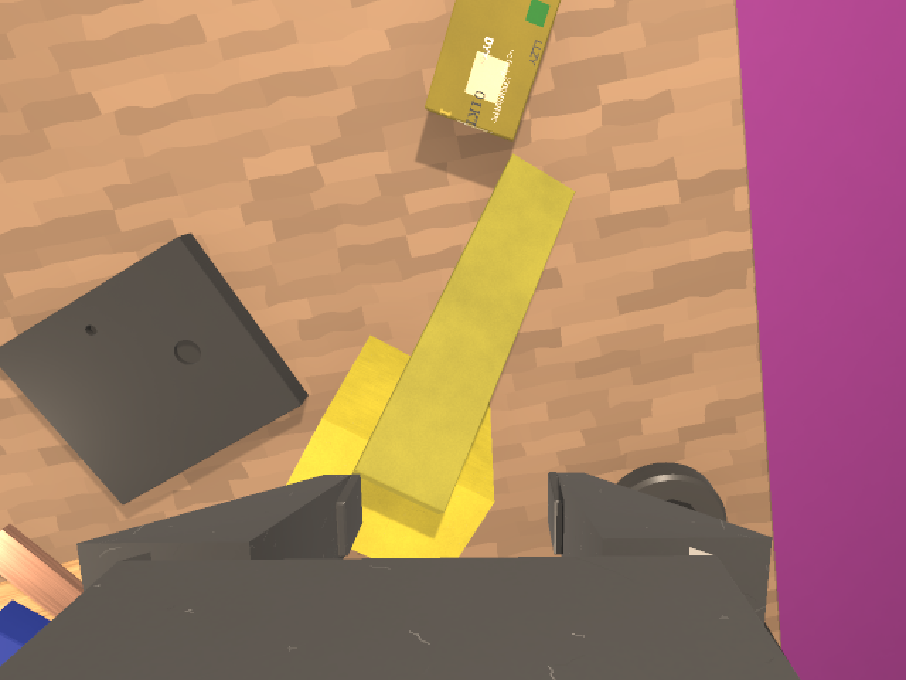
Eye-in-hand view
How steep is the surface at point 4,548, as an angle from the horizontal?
0 degrees
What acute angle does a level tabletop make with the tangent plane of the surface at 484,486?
90 degrees
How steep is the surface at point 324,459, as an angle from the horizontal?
0 degrees
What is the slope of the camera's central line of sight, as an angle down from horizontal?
72 degrees
